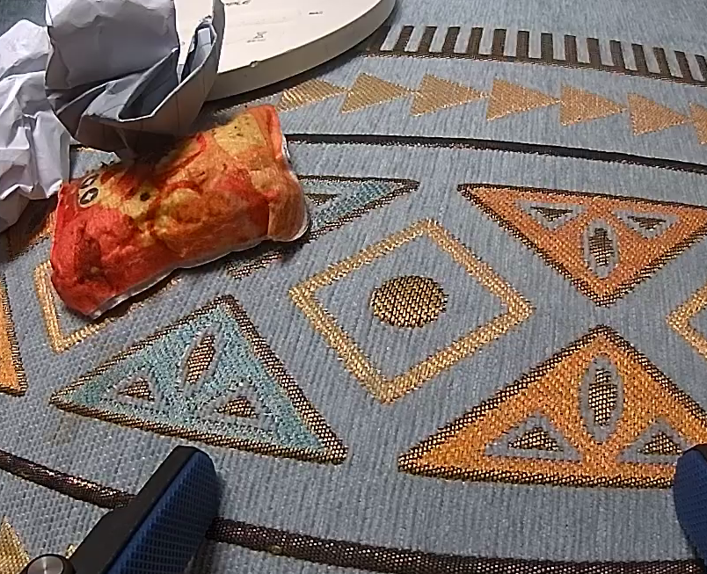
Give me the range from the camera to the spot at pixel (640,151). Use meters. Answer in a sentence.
From the viewpoint of this photo, the spot at pixel (640,151) is 0.156 m away.
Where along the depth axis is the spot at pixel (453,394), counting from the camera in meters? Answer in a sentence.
Measured from the camera, the spot at pixel (453,394) is 0.118 m away.
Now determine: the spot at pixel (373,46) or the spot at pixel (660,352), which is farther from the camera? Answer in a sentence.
For the spot at pixel (373,46) versus the spot at pixel (660,352), the deeper object is the spot at pixel (373,46).
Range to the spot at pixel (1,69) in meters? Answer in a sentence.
The spot at pixel (1,69) lies at roughly 0.186 m from the camera.
